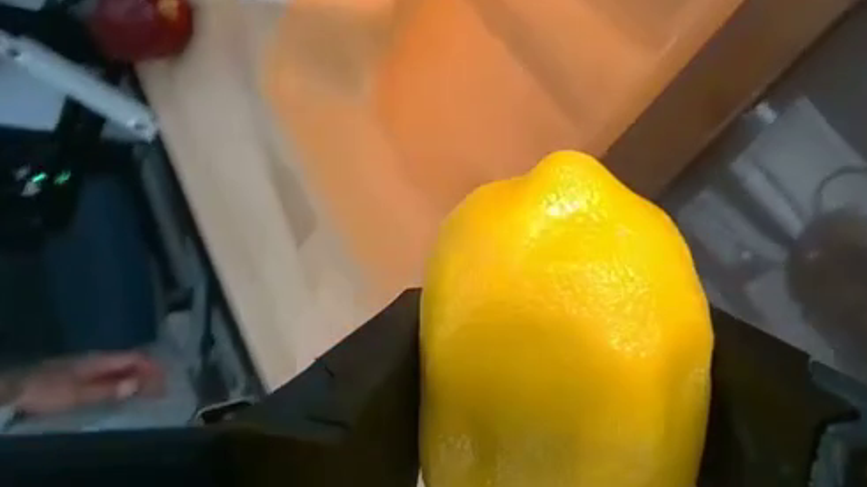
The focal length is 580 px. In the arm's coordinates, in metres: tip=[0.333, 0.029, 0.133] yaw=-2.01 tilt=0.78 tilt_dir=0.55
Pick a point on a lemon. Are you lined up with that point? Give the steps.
Lemon: pixel (567, 337)
Spot straight below the gripper: (766, 278)
Error right in the picture ≈ 0.019 m, ignoring height (the point only appears left of the landing spot because of the viewpoint)
Error up in the picture ≈ 0.002 m
Picture right, in the arm's axes = (cos(yaw), sin(yaw)) = (cos(-2.01), sin(-2.01)) = (-0.425, -0.905)
Picture up, in the arm's axes = (-sin(yaw), cos(yaw)) = (0.905, -0.425)
Move = error right * picture right + error up * picture up = 0.019 * (-0.425, -0.905) + 0.002 * (0.905, -0.425) = (-0.006, -0.018) m
Target = tip + move = (0.333, 0.029) + (-0.006, -0.018) = (0.327, 0.011) m
Length of the move = sqrt((-0.006)^2 + (-0.018)^2) = 0.019 m
Lined up (within 0.02 m)? 0.019 < 0.02, so yes
